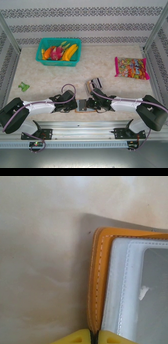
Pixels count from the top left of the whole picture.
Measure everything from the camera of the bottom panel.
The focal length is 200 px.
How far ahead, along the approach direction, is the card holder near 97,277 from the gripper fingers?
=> 0.8 cm
